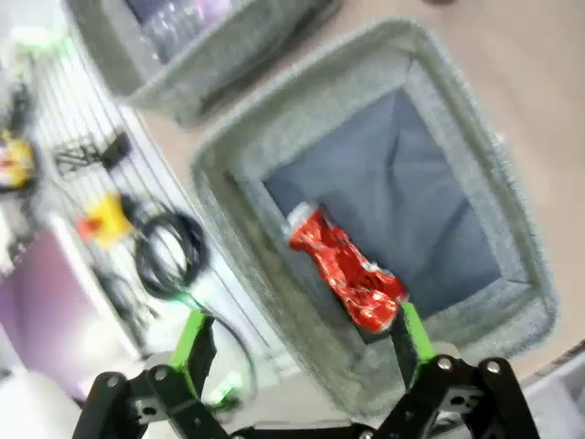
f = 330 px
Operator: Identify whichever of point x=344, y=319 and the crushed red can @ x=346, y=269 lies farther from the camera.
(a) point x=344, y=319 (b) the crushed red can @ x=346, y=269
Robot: (a) point x=344, y=319
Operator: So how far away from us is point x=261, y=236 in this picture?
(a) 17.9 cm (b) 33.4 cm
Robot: (b) 33.4 cm
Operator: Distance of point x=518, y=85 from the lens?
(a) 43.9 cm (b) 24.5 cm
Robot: (b) 24.5 cm
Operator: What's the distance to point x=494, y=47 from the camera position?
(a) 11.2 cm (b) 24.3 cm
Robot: (b) 24.3 cm
